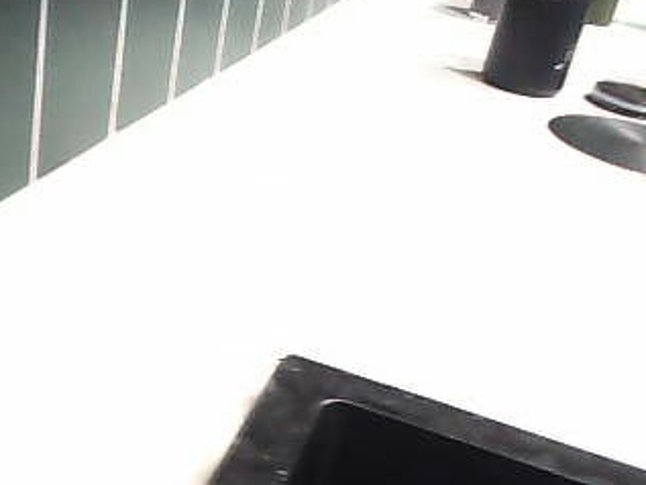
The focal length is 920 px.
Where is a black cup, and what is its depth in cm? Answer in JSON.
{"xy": [545, 7], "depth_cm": 85.8}
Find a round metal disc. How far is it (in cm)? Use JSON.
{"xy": [632, 145], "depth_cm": 81.0}
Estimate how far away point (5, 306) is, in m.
0.390
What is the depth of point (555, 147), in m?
0.775
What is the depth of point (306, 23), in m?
0.810
